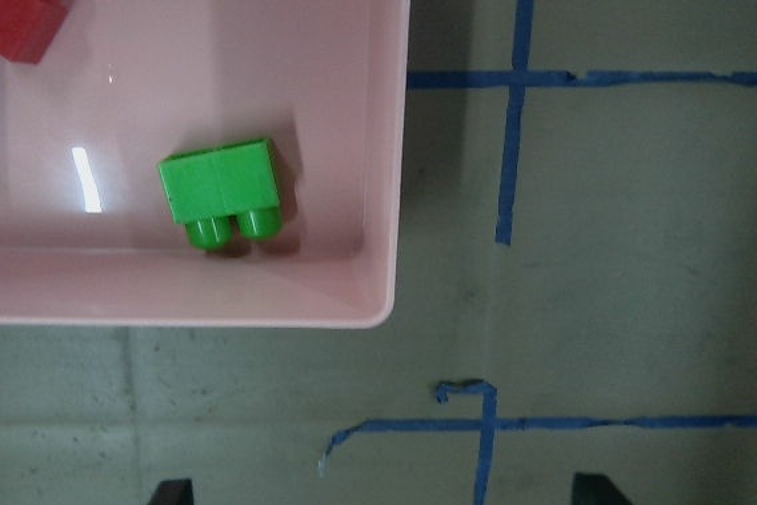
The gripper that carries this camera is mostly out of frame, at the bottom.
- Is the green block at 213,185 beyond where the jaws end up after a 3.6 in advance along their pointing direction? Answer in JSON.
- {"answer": true}
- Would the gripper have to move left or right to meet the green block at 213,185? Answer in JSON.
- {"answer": "left"}
